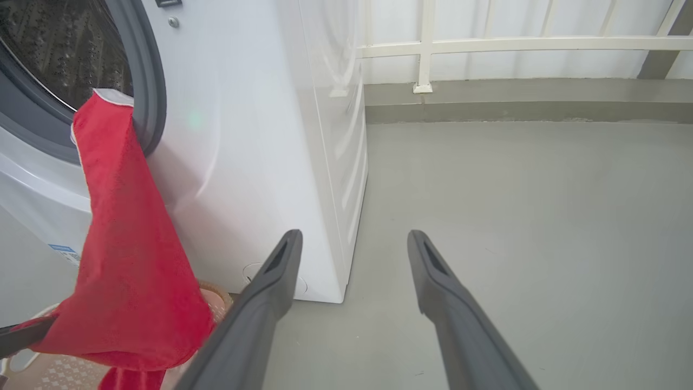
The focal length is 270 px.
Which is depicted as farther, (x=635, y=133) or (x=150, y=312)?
(x=635, y=133)

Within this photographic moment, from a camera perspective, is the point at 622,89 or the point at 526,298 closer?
the point at 526,298

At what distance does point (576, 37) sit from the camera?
862mm

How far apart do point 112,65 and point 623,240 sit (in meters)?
1.147

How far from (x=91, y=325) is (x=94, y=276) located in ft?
0.173

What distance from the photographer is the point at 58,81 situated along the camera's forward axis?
448mm

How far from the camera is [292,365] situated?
426 mm

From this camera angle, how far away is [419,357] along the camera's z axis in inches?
16.31

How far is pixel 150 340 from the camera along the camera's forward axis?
306 mm

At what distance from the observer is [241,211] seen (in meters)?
0.336

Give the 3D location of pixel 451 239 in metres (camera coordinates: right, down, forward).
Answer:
(0.227, 0.051, 0.579)

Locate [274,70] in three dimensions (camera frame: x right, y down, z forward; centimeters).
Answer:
(-5.9, -11.9, 21.6)

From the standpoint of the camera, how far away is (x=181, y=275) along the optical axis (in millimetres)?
339

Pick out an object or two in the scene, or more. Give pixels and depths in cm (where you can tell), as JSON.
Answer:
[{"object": "washer", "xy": [243, 136], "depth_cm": 26.2}, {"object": "grey ring", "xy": [149, 81]}, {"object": "white railing", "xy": [514, 44], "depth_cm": 89.7}, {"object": "basket", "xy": [217, 294], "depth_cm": 37.0}, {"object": "floor", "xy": [541, 216], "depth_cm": 59.8}, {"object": "jersey", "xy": [125, 244], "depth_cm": 27.1}]

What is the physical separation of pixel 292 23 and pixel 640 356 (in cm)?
62.6

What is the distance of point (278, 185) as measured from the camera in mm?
299

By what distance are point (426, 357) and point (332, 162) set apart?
32.9 centimetres

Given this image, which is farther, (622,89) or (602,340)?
(622,89)
